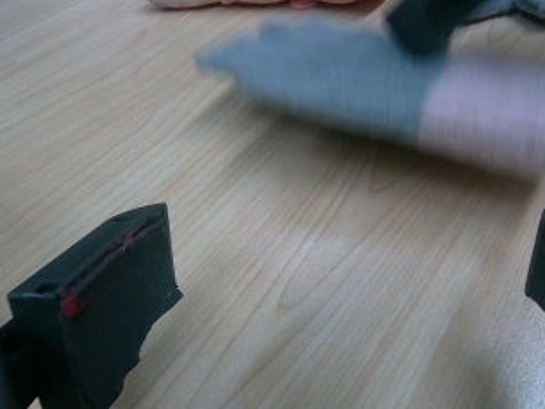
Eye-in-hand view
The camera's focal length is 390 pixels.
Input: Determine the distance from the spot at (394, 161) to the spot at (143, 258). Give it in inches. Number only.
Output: 4.5
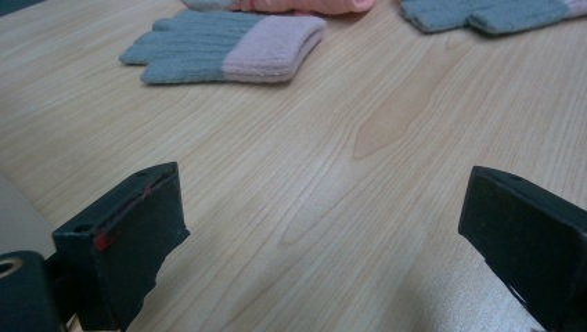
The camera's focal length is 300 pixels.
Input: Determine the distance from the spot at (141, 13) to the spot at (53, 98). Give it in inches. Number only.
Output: 6.0
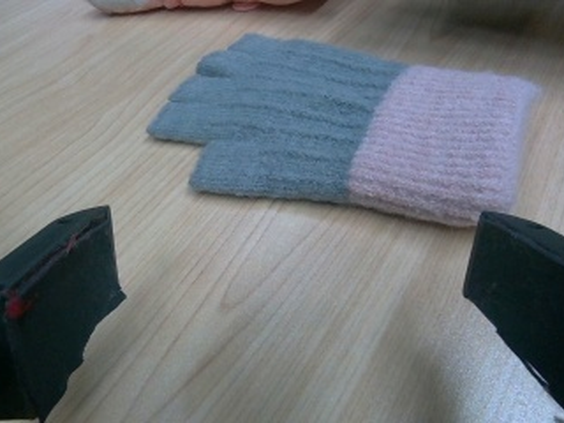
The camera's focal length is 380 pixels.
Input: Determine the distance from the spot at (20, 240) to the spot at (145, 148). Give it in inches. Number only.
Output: 2.7
